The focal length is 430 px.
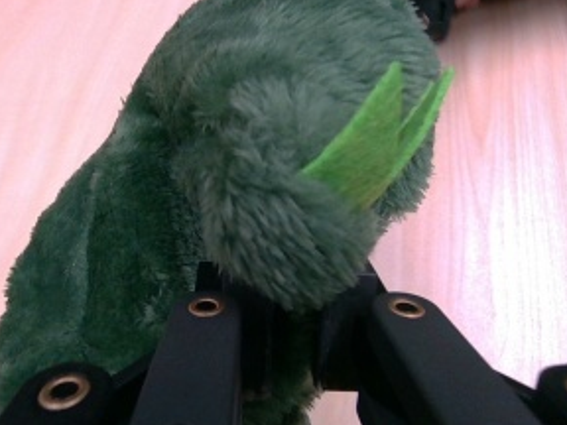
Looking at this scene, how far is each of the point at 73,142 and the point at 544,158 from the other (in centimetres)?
27.6

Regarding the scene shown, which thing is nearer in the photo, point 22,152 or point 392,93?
point 392,93

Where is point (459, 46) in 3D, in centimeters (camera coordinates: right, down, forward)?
(11.3, -10.7, 28.6)

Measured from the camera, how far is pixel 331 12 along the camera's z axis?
0.279 feet

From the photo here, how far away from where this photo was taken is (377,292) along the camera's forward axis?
3.28 inches

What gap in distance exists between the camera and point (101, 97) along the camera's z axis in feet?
0.939

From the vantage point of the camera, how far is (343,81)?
0.079 m

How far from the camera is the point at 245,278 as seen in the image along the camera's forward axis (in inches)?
2.96

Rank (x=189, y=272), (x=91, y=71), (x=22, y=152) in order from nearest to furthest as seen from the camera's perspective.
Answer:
(x=189, y=272), (x=22, y=152), (x=91, y=71)

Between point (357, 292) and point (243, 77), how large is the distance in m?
0.045

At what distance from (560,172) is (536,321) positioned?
85 mm

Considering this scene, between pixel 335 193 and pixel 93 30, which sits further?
pixel 93 30

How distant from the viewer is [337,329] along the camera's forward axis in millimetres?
80

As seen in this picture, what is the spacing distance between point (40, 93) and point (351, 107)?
0.961 feet

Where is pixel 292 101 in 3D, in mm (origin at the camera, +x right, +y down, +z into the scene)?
(1, -20, 77)

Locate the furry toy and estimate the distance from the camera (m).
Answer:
[219,174], 0.075 m

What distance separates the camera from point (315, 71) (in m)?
0.079

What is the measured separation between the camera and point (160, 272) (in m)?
0.091
